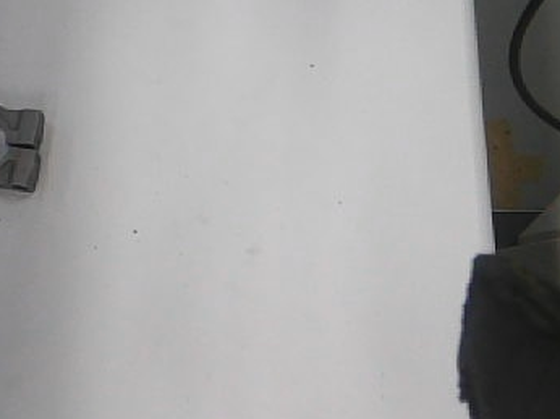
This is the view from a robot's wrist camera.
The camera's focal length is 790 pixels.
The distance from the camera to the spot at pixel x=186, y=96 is 0.391 m.
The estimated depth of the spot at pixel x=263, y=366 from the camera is 0.358 m.
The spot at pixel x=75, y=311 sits 0.359 m from the camera.
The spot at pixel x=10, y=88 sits 0.387 m from the camera.
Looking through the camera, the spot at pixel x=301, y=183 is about 0.383 m away.
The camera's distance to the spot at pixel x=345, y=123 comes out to 0.393 m.
